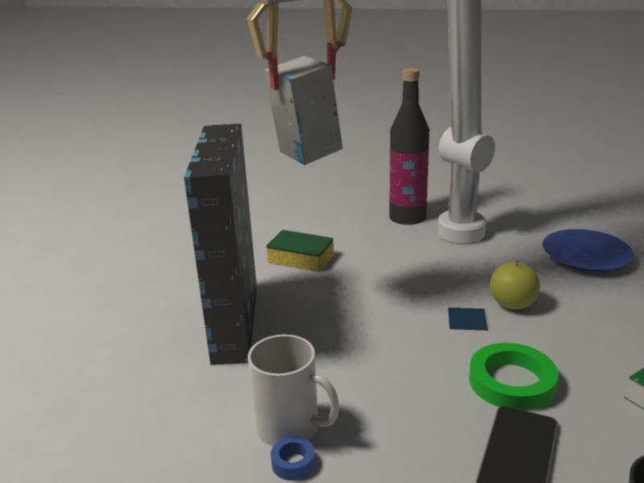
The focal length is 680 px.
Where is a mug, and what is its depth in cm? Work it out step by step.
Position in the image: (286, 392)
Edges: (288, 335), (299, 436)
Span in pixels = √((299 - 288)² + (436 - 335)²) = 102 px
Physical span ≈ 12.3 cm
Depth = focal length × physical span / span in pixels = 680 × 12.3 / 102 = 82.0 cm
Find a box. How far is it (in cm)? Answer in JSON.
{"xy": [223, 241], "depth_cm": 89.1}
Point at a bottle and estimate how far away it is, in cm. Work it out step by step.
Position in the image: (409, 156)
Edges: (409, 68), (409, 224)
Span in pixels = 224 - 68 = 156 px
Physical span ≈ 30.5 cm
Depth = focal length × physical span / span in pixels = 680 × 30.5 / 156 = 132.9 cm
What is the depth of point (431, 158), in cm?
168.2
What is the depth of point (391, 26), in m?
3.270
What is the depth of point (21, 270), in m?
1.256
